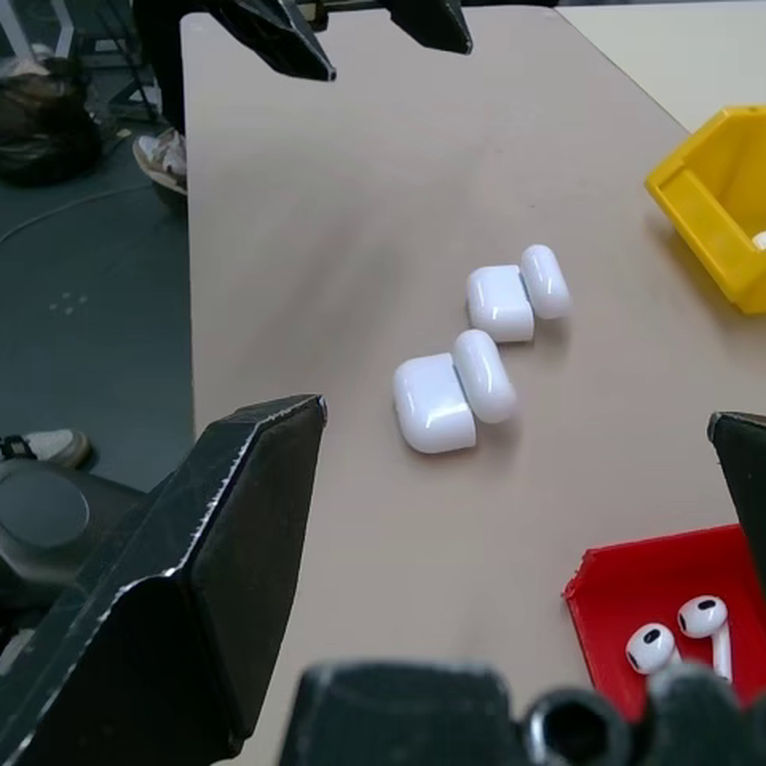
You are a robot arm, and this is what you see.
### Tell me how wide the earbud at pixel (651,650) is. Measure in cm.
It measures about 1.7 centimetres.

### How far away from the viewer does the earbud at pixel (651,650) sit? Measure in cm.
About 20.7 centimetres from the camera.

